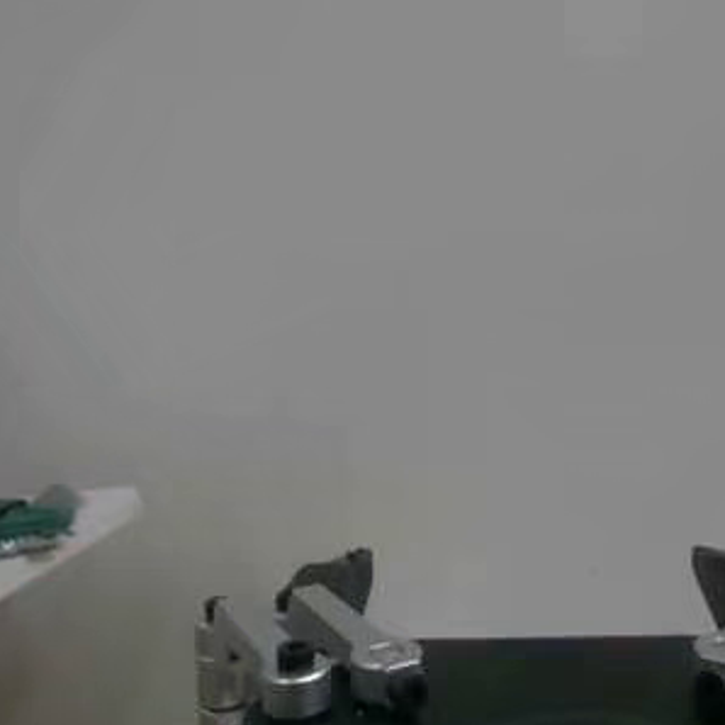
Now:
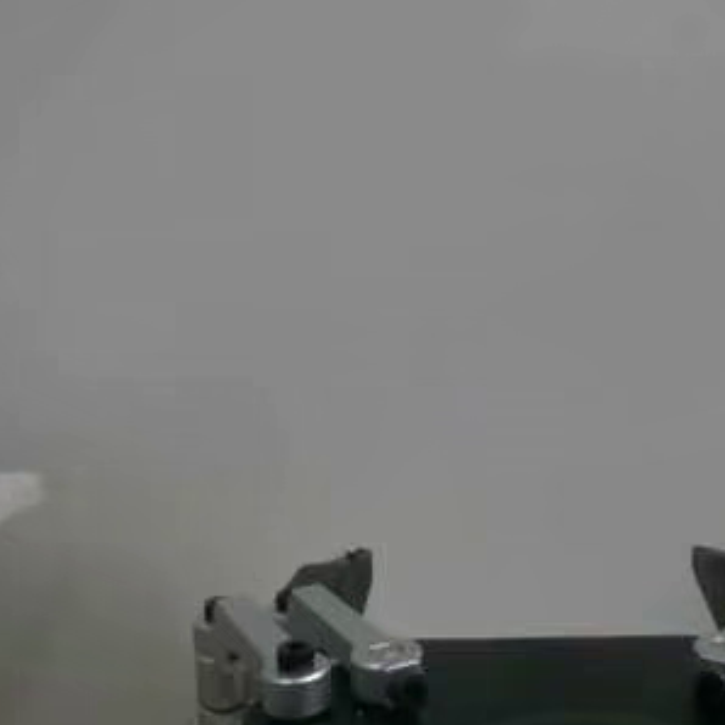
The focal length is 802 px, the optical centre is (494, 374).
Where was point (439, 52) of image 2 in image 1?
[500, 29]
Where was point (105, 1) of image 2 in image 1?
[164, 13]
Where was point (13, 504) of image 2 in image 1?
[114, 519]
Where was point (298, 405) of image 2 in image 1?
[382, 402]
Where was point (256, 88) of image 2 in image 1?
[318, 86]
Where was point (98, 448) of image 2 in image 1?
[189, 459]
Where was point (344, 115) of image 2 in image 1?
[408, 104]
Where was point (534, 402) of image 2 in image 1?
[623, 382]
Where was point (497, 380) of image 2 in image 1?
[583, 362]
